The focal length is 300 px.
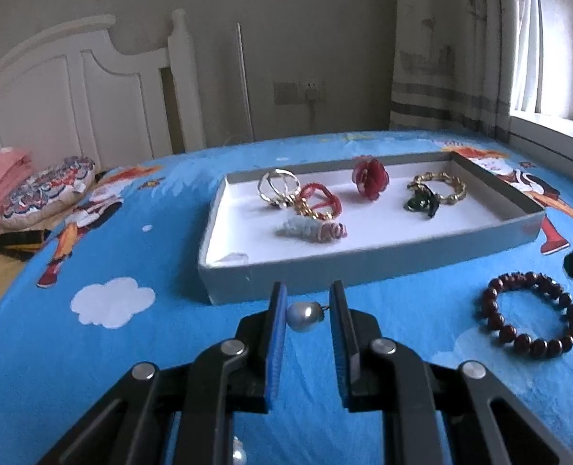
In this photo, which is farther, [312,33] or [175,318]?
[312,33]

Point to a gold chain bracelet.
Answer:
[439,187]

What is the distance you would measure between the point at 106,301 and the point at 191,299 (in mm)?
81

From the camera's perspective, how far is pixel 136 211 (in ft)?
1.158

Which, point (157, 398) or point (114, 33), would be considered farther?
point (114, 33)

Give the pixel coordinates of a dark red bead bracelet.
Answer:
(531,315)

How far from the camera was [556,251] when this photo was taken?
18.9 centimetres

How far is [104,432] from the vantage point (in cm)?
4.9

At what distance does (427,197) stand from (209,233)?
21.0 centimetres

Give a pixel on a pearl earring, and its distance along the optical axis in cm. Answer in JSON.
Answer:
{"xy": [303, 316], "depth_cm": 12.0}

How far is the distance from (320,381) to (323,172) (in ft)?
0.797

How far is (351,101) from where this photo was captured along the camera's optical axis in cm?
95.9

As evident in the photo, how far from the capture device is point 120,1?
0.684m

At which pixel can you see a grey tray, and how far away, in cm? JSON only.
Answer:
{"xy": [372, 259], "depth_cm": 18.8}

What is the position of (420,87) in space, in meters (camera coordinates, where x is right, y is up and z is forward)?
(0.357, 0.390, 0.669)

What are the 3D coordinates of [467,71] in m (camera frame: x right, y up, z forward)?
(0.448, 0.401, 0.556)

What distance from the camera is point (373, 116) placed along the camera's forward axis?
38.87 inches

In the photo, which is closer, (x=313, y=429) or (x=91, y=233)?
(x=313, y=429)

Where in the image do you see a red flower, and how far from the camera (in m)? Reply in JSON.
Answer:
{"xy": [371, 178], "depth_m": 0.291}

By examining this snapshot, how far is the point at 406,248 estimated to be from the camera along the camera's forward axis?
0.609 ft

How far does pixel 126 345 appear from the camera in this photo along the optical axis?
6.70 inches

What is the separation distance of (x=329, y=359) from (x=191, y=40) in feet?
3.344
